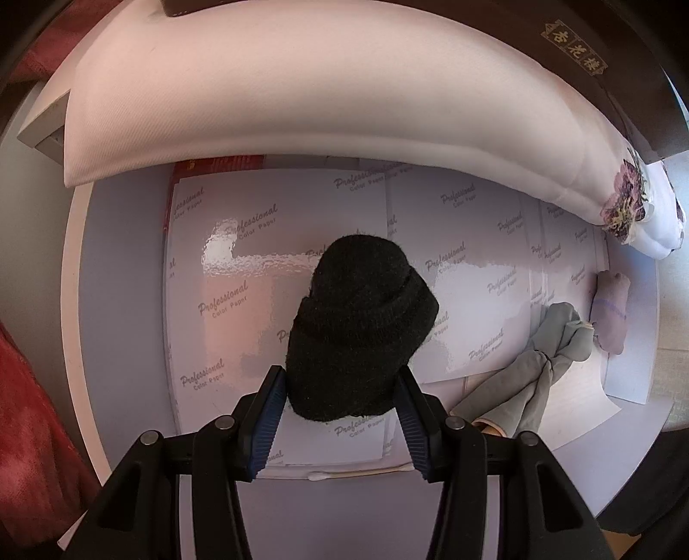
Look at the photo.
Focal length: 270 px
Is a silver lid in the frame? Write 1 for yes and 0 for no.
0
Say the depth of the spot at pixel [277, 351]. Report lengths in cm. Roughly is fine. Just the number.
15
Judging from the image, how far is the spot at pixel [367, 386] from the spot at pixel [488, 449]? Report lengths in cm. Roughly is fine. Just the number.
5
